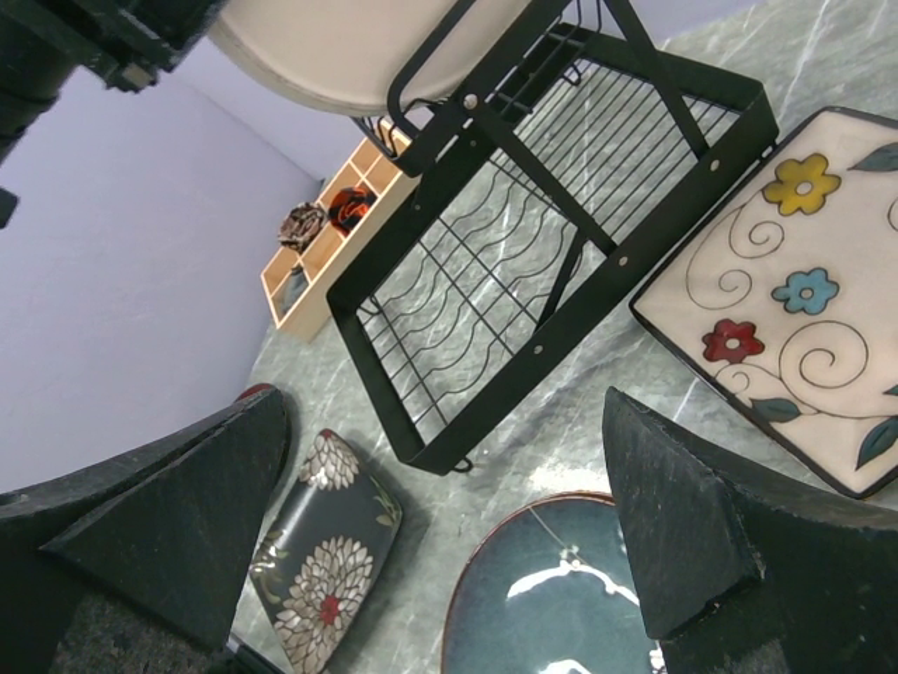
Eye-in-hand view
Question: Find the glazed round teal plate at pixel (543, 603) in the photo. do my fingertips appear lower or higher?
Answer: higher

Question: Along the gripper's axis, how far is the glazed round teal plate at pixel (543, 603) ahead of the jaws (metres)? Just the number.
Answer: 0.024

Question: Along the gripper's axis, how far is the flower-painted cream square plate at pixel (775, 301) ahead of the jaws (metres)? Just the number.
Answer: 0.183

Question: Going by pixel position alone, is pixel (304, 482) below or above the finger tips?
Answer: below

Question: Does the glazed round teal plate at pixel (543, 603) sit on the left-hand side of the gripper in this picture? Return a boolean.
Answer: false

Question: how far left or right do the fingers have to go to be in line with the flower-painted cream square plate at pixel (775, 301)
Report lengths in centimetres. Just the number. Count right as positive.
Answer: 22.4

